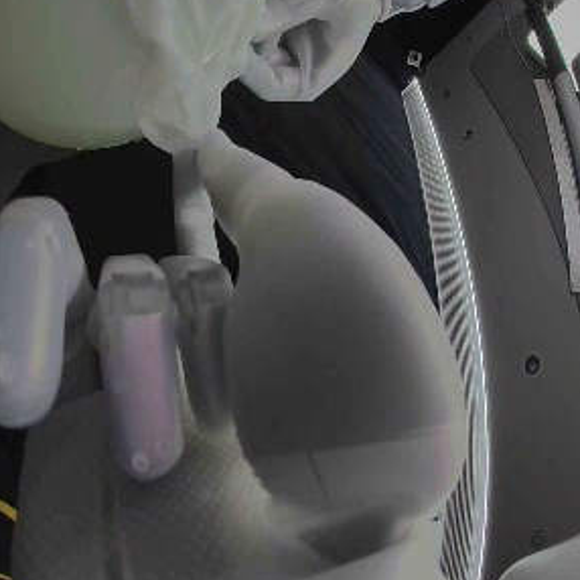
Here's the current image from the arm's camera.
1. distance from camera to the point at (311, 167)? Answer in a sentence.
The range from the camera to the point at (311, 167) is 1.00 meters.
2. How far is the point at (232, 128) from where the picture was taken? Answer in a sentence.
In camera coordinates, the point at (232, 128) has a depth of 0.78 meters.
3. Depth-wise, which is further back, the point at (410, 37) or the point at (351, 78)? Answer in a sentence.
As for the point at (410, 37) and the point at (351, 78), the farther away is the point at (410, 37).
4. Which lies at a shorter distance from the camera: the point at (345, 86) or the point at (426, 116)? Answer in a sentence.
Comparing the point at (345, 86) with the point at (426, 116), the nearer to the camera is the point at (345, 86).
5. Judging from the image, how far is the point at (410, 37) from the point at (232, 128)? Answer in a sentence.
A string stretched from the point at (410, 37) to the point at (232, 128) would measure 2.44 meters.
